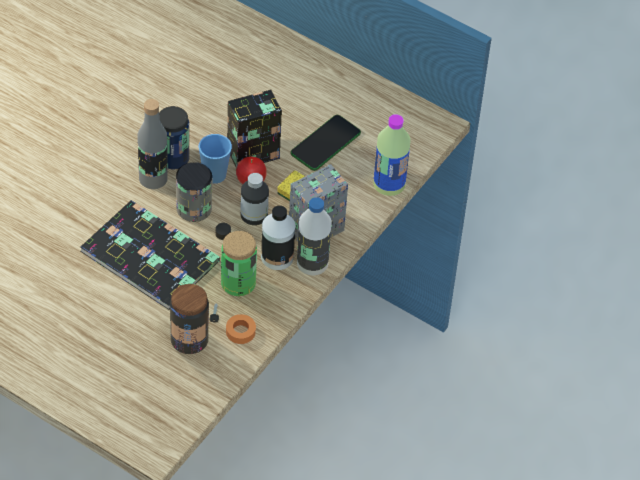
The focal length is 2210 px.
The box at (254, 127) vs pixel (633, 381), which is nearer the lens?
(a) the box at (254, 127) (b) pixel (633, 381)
(a)
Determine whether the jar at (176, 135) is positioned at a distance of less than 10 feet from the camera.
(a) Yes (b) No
(b)
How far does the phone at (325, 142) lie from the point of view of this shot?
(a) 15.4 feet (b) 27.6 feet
(a)
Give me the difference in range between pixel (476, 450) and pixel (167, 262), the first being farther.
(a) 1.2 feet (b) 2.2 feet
(b)
